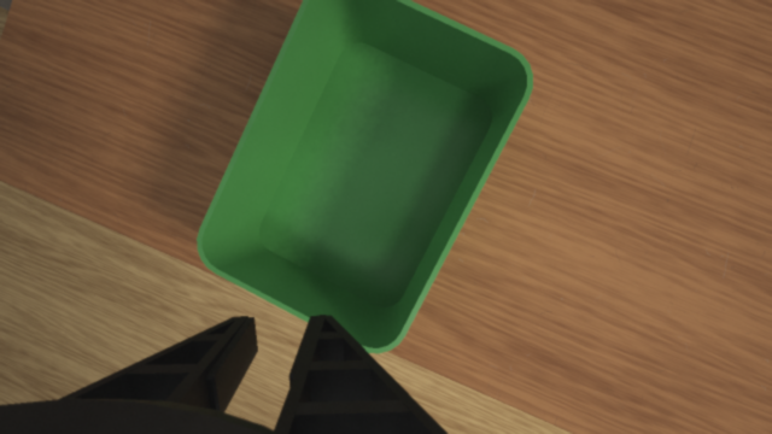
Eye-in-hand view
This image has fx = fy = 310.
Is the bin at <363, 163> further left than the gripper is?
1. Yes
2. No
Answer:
2.
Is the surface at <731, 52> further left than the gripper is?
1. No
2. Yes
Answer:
1.
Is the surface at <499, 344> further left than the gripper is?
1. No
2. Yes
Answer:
1.
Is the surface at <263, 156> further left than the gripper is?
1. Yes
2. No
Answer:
1.
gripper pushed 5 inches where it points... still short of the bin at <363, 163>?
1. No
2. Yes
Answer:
2.
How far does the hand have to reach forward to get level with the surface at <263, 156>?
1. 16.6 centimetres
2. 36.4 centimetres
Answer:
1.
